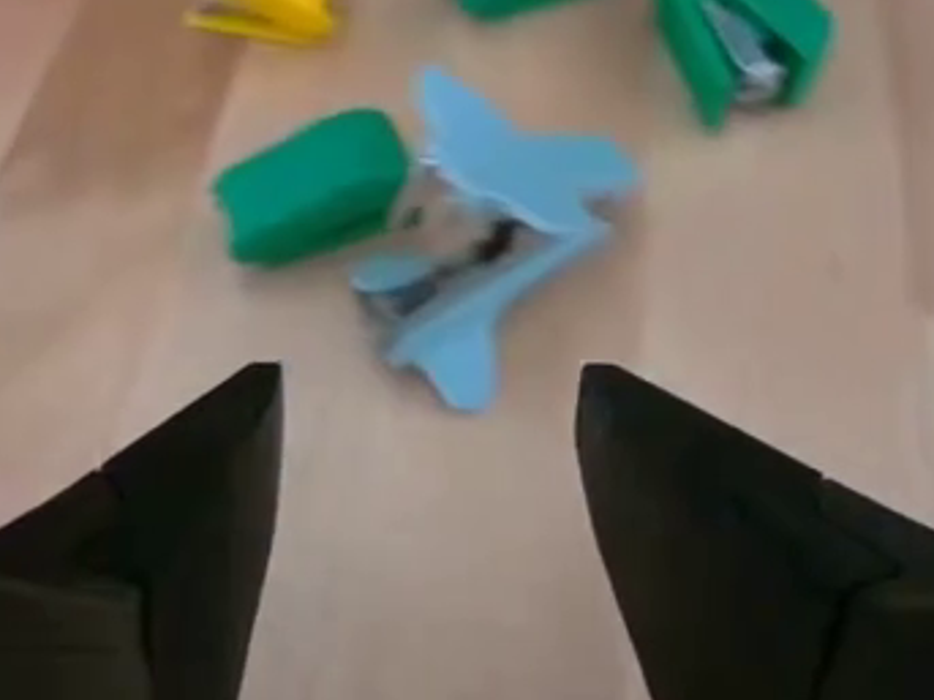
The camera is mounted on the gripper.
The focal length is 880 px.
When the small green stapler at pixel (314, 189) is moved to the light blue staple remover at pixel (496, 243), does it go right or left in the photo?
a: right b: left
a

Moving forward 78 mm, would the gripper's fingertips stop short of the light blue staple remover at pixel (496, 243)?
a: Yes b: No
b

Does moving the gripper forward 140 mm result in the fingertips passing the small green stapler at pixel (314, 189)?
a: No b: Yes
b

